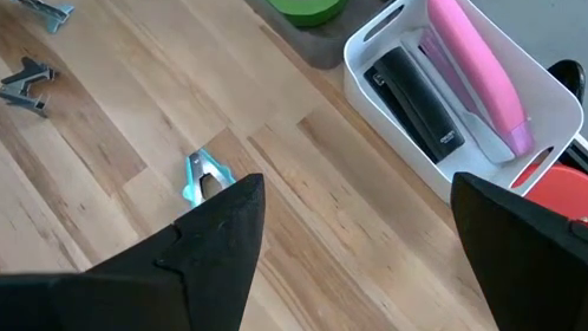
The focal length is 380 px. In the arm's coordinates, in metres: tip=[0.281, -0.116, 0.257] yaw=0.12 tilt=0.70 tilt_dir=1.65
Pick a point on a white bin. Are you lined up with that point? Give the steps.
White bin: pixel (550, 103)
Where the gripper would land if lowered straight down: (327, 236)
Offset right in the image ≈ 0.204 m
Offset up in the image ≈ 0.116 m
Image right, in the arm's axes = (cos(yaw), sin(yaw)) = (cos(0.12), sin(0.12)) = (0.993, 0.120)
Image up, in the arm's axes = (-sin(yaw), cos(yaw)) = (-0.120, 0.993)
Move = offset right × image right + offset up × image up = 0.204 × (0.993, 0.120) + 0.116 × (-0.120, 0.993) = (0.189, 0.140) m
New position = tip + move = (0.281, -0.116) + (0.189, 0.140) = (0.470, 0.024) m
Length of the move = √(0.189² + 0.140²) = 0.235 m
Lined up (within 0.02 m)? 0.235 ≥ 0.02, so no
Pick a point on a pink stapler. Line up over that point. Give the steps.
Pink stapler: pixel (458, 52)
Where the gripper would land if lowered straight down: (327, 236)
Offset right in the image ≈ 0.118 m
Offset up in the image ≈ 0.162 m
Image right, in the arm's axes = (cos(yaw), sin(yaw)) = (cos(0.12), sin(0.12)) = (0.993, 0.120)
Image up, in the arm's axes = (-sin(yaw), cos(yaw)) = (-0.120, 0.993)
Move = offset right × image right + offset up × image up = 0.118 × (0.993, 0.120) + 0.162 × (-0.120, 0.993) = (0.098, 0.175) m
New position = tip + move = (0.281, -0.116) + (0.098, 0.175) = (0.379, 0.059) m
Length of the move = √(0.098² + 0.175²) = 0.201 m
Lined up to begin with (within 0.02 m)? 0.201 ≥ 0.02, so no
